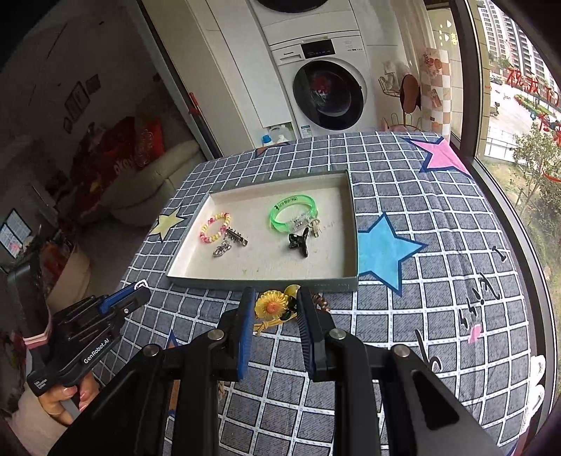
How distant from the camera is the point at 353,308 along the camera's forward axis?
0.756 ft

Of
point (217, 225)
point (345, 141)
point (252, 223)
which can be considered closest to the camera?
point (252, 223)

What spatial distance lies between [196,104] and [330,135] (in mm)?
934

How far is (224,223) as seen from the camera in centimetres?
39.1

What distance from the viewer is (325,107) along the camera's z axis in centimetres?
118.5

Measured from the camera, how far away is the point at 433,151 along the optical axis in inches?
14.09

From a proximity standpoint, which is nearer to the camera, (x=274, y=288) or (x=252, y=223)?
(x=274, y=288)

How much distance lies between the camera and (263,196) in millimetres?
420

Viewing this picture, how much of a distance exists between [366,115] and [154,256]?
57.57 inches

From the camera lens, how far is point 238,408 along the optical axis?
19.0cm

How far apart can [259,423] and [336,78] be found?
1443 millimetres

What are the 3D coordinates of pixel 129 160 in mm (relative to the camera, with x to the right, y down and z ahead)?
(-1457, -792, 1712)

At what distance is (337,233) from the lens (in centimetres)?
30.4

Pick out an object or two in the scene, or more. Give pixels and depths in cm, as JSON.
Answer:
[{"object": "yellow flower charm", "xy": [270, 305], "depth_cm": 11.7}]

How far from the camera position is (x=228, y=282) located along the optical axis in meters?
0.279

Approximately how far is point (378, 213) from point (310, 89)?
1.233 meters

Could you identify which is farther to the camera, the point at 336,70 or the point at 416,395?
the point at 336,70

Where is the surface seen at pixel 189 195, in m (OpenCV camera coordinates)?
(-0.230, -0.118, 0.548)
